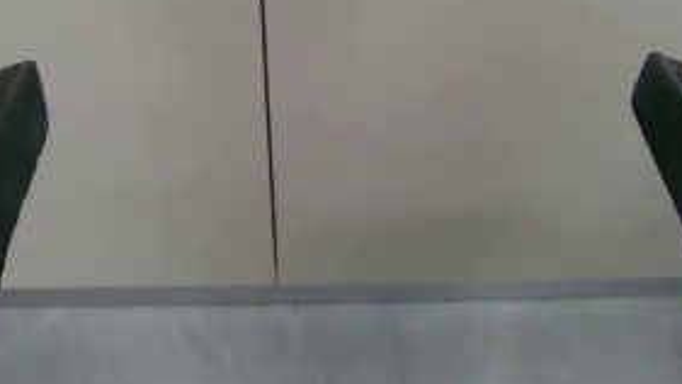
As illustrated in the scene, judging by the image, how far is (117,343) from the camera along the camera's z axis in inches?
31.75

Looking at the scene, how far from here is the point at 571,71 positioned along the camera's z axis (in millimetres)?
563

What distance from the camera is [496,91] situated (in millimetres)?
572

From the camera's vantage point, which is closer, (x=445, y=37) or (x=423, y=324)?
(x=445, y=37)

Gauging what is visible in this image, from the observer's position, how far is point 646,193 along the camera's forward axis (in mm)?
672

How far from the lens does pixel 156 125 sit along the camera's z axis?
0.572 meters

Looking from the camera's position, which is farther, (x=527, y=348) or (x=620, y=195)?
(x=527, y=348)

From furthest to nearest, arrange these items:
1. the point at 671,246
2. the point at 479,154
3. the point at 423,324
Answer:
the point at 423,324 > the point at 671,246 > the point at 479,154

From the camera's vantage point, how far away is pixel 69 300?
824mm

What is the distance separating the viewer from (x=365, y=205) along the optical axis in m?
0.661

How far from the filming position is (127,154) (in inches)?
23.32

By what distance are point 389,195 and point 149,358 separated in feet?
1.043

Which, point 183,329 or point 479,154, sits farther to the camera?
point 183,329

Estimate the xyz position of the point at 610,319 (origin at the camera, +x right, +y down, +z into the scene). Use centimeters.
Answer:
(27.6, 12.9, 85.6)

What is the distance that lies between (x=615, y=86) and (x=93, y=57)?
1.200ft

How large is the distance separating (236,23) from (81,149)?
0.169 meters

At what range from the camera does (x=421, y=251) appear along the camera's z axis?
0.714m

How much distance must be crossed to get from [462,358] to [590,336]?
13.6 cm

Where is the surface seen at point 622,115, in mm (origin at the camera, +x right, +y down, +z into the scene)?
(208, -58, 603)

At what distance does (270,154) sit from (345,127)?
62mm

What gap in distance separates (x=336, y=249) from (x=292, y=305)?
169 millimetres

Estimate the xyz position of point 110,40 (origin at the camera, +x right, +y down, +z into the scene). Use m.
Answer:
(-0.152, -0.100, 0.510)

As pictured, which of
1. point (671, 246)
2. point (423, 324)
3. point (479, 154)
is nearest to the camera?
point (479, 154)
